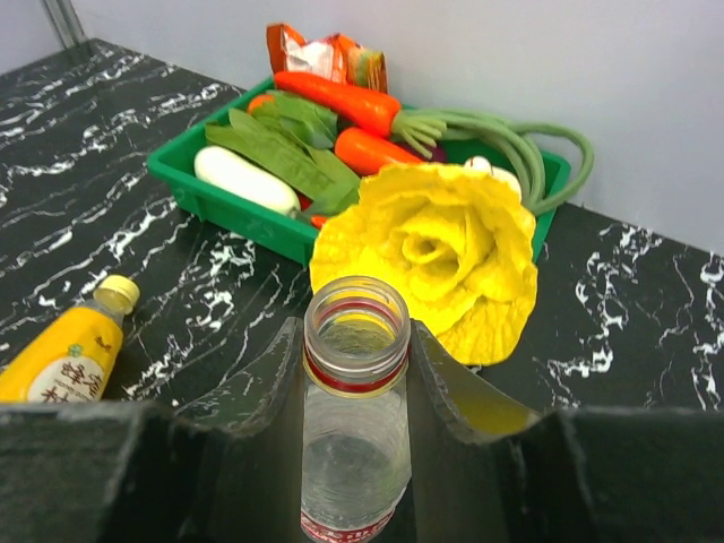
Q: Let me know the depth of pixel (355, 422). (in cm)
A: ~14.8 cm
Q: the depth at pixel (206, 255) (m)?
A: ~0.436 m
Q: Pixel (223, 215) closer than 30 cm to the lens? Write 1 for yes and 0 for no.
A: 0
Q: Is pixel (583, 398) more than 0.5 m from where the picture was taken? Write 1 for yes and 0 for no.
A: 0
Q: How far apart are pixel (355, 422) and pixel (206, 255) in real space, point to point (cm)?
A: ~33.4 cm
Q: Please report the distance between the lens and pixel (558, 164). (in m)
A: ~0.471 m
